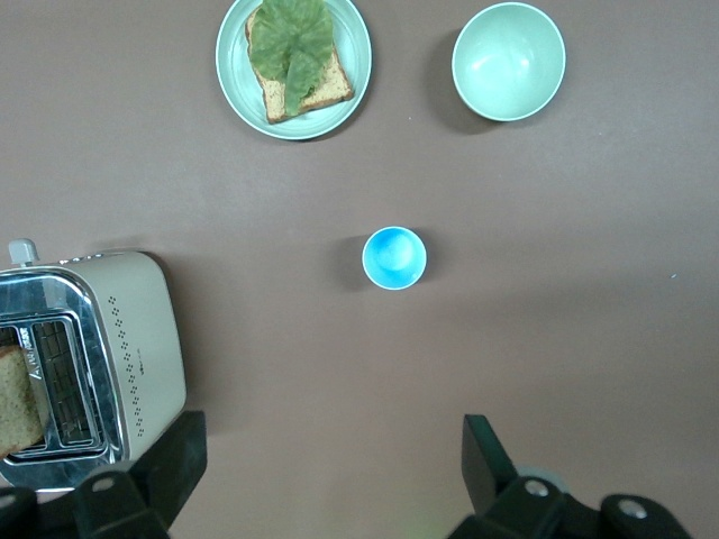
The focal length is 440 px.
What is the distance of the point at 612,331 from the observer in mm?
622

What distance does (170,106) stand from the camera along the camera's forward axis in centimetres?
58.3

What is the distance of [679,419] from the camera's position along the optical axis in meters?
0.641

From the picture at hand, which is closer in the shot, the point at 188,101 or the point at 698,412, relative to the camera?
the point at 188,101

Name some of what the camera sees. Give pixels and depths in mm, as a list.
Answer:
- toaster [137, 348]: 507 mm

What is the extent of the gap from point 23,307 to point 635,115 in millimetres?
764

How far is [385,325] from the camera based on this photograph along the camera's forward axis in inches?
24.66

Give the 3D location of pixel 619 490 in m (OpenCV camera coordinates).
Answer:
(0.392, 0.330, 0.660)

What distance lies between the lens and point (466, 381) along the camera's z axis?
63.7 centimetres

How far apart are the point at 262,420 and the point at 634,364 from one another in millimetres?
554

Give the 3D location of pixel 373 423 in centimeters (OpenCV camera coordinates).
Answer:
(1.6, 22.4, 65.0)

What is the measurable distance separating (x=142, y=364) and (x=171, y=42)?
41.8 centimetres

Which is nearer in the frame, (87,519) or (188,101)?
(87,519)

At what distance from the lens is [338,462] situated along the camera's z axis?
0.660 m

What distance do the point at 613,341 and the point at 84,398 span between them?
0.681 m

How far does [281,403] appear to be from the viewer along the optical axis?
64.7 cm

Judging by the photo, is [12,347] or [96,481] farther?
[12,347]

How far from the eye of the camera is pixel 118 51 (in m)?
0.573
